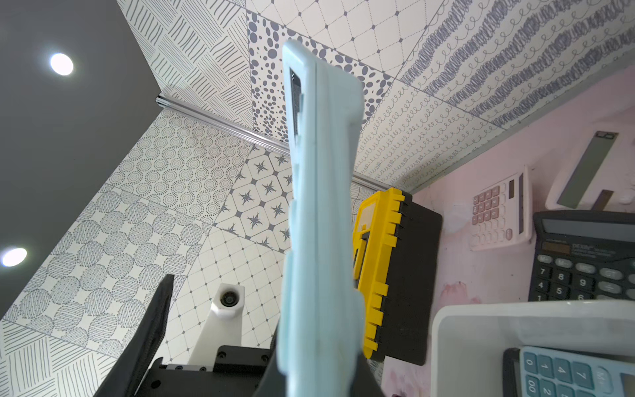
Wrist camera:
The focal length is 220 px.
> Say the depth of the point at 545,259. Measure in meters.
0.308
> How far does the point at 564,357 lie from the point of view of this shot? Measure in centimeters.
22.9
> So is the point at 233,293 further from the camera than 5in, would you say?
Yes
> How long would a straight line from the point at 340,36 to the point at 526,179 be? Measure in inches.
15.9
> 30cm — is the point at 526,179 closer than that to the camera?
No
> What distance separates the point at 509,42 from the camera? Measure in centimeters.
36.4
